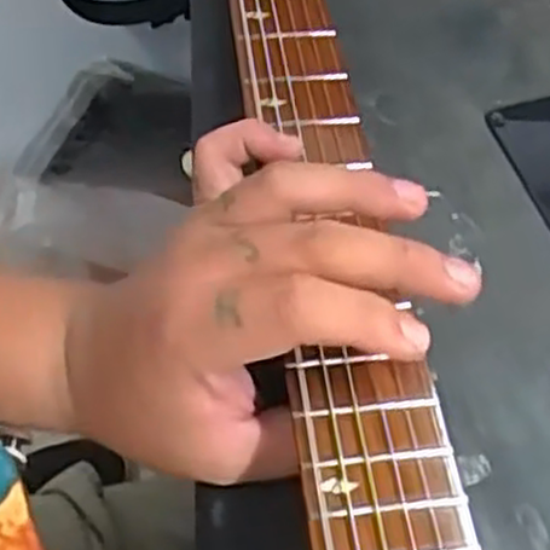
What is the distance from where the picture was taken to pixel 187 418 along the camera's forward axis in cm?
32.4

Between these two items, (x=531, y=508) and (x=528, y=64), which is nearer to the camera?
(x=531, y=508)

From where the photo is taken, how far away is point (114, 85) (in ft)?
2.992

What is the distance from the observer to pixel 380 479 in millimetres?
314

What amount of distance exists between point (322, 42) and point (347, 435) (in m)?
0.185

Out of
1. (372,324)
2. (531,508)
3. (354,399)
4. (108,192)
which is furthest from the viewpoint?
(108,192)

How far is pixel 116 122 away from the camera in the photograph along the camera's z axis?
0.963m

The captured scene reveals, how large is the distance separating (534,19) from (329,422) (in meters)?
0.287

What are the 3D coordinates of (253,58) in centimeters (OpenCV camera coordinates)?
(-1.0, -10.0, 39.6)

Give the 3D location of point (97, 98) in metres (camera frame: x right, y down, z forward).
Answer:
(-0.195, -0.193, 0.933)

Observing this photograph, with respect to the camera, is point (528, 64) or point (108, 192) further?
point (108, 192)

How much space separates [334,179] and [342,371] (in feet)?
0.228

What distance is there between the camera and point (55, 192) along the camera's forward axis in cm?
103.8

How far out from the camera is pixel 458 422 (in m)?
0.377

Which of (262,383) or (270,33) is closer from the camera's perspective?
(262,383)

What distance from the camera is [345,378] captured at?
1.080 ft

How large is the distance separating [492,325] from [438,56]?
152 mm

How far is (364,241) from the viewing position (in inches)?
12.07

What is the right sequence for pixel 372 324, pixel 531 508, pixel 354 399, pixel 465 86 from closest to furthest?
pixel 372 324 → pixel 354 399 → pixel 531 508 → pixel 465 86

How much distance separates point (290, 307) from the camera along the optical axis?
294mm

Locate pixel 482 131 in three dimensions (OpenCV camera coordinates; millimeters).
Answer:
(104, -73, 448)

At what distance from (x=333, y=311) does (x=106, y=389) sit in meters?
0.104

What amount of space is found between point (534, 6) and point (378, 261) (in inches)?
10.53
